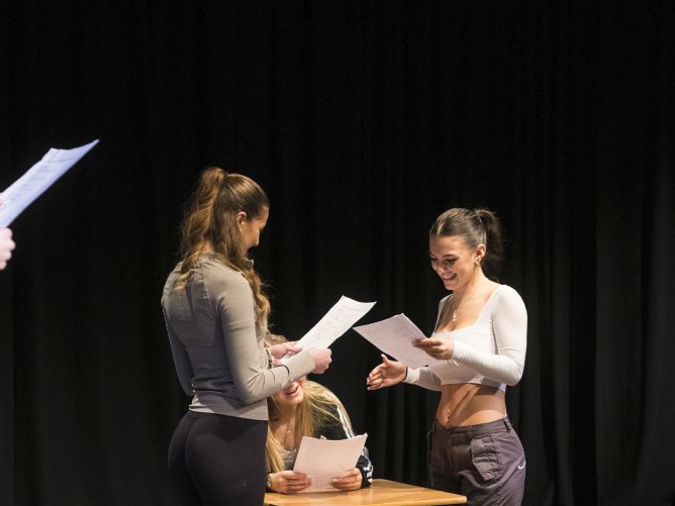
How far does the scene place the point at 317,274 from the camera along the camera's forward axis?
8187mm

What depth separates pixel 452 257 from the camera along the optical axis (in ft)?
14.9

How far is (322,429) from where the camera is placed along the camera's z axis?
4892mm

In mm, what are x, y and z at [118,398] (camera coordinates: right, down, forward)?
(-1115, 749, 7308)

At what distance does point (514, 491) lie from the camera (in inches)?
175

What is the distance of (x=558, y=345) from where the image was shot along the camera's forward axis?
8.30 metres

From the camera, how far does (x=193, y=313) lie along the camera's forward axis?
3.94 m

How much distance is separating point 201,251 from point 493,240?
1154mm

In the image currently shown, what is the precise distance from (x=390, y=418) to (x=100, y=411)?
6.45ft

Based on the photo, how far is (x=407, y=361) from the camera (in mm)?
4344

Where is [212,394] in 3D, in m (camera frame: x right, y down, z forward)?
(-0.35, 0.39, 3.94)

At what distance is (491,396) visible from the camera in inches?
176

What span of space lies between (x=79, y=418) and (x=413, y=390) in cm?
222

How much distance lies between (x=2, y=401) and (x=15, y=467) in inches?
15.4

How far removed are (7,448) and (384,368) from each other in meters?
2.89

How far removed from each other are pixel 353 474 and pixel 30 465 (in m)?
2.99

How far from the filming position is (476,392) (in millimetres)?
4454

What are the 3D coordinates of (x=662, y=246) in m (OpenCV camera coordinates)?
(1.85, -0.04, 7.88)

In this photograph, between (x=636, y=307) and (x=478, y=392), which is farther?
(x=636, y=307)
